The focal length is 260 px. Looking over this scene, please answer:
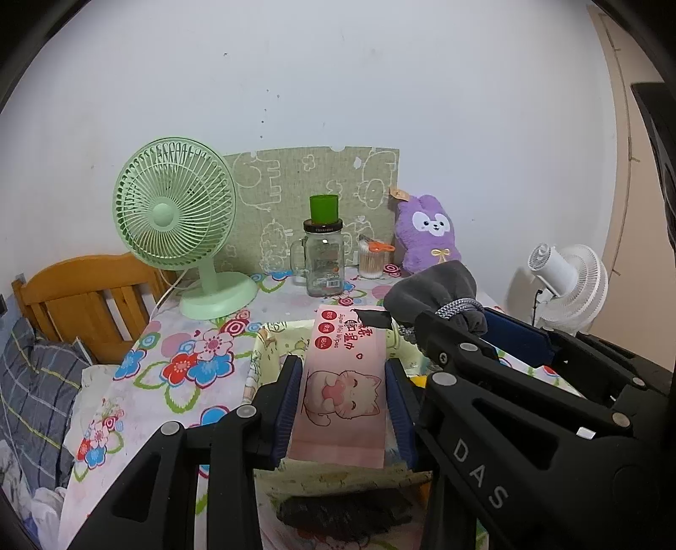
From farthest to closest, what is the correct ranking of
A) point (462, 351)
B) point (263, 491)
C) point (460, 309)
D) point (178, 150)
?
1. point (178, 150)
2. point (263, 491)
3. point (460, 309)
4. point (462, 351)

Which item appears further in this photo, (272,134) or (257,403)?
(272,134)

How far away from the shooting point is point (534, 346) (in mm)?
99

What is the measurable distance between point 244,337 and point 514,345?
37.4 centimetres

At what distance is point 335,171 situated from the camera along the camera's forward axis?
52.0 centimetres

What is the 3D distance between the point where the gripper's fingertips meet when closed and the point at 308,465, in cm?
6.9

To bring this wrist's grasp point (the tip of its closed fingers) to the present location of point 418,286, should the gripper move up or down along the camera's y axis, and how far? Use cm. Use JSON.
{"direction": "up", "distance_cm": 4.0}

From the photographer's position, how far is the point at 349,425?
0.337ft

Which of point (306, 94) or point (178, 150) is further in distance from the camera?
point (306, 94)

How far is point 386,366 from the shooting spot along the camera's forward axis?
0.113 metres

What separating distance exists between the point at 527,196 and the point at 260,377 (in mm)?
827

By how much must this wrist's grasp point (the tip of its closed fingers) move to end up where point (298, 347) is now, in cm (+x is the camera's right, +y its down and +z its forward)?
(-4.4, 1.9, 13.8)

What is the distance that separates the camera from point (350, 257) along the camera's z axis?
61.6cm

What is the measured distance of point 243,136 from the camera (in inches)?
17.63

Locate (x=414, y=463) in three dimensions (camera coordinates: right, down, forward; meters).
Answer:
(0.021, 0.048, 0.061)

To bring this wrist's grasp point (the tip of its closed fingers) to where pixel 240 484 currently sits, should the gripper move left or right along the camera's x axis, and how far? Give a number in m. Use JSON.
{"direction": "left", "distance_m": 0.024}

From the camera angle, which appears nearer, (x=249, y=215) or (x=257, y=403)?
(x=257, y=403)

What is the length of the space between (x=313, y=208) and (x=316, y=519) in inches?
16.97

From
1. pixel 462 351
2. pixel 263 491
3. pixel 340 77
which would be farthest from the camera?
pixel 340 77

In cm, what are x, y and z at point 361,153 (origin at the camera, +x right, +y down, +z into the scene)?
(4.5, -30.9, 50.6)

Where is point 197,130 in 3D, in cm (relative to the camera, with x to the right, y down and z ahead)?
(-30.9, -35.6, 41.5)

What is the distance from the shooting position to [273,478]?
12.9 cm

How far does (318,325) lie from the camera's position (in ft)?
0.461

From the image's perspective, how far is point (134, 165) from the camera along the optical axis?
251mm

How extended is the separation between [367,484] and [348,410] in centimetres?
10.9

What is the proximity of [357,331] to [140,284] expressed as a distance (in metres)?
0.685

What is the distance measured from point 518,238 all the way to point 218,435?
2.853 feet
